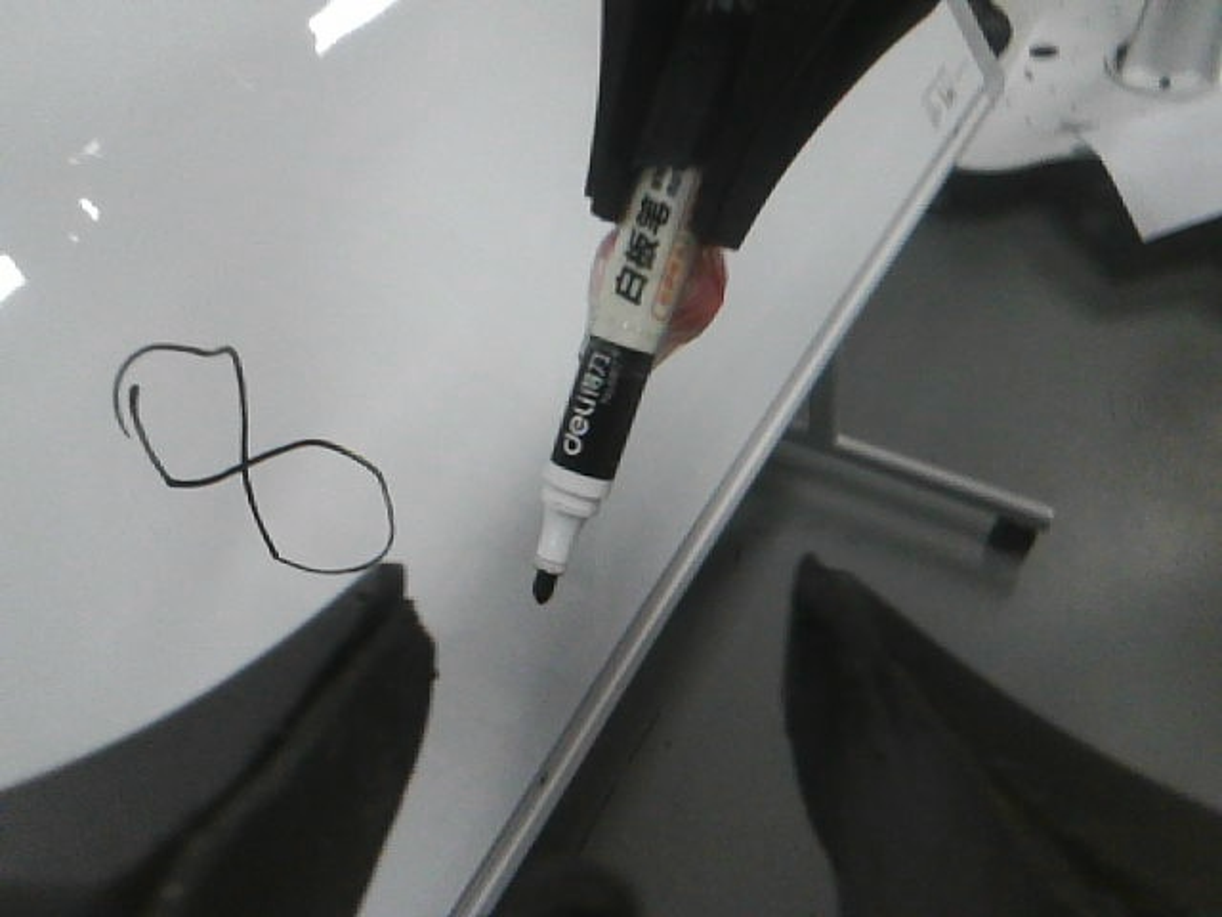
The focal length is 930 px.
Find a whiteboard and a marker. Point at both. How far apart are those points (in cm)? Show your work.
Whiteboard: pixel (354, 211), depth ≈ 38.9 cm
Marker: pixel (646, 268), depth ≈ 17.9 cm
Offset in the image plane ≈ 12.7 cm
Depth offset = 38.9 − 17.9 = 21.0 cm
Straight-line distance = √(offset in the image plane² + depth offset²) = √(12.7² + 21.0²) = 24.5 cm
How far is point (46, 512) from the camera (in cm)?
31.8
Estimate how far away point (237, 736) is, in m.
0.076
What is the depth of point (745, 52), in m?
0.166
